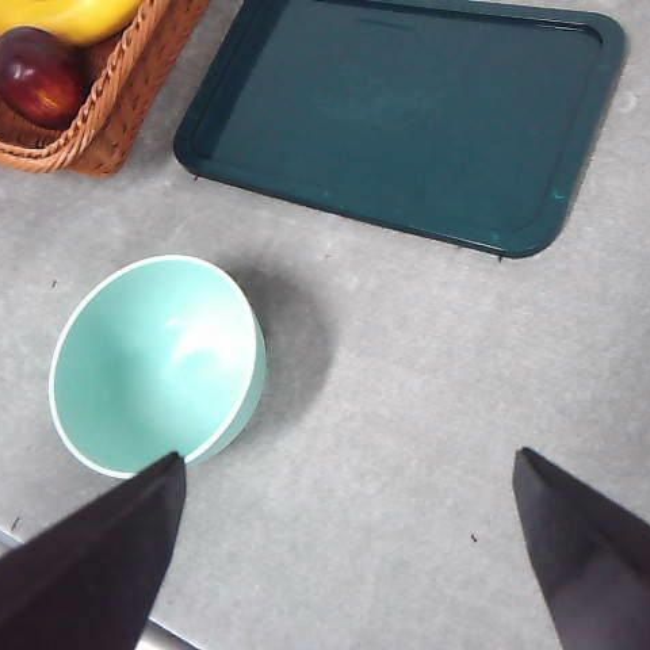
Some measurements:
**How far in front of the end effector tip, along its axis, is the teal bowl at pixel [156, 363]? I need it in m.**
0.239 m

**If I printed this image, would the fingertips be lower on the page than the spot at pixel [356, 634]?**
no

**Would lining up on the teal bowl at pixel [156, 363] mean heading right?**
no

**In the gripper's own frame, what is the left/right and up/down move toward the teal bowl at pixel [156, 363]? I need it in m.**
left: 0.119 m, down: 0.088 m

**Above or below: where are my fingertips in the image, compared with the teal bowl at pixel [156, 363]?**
below

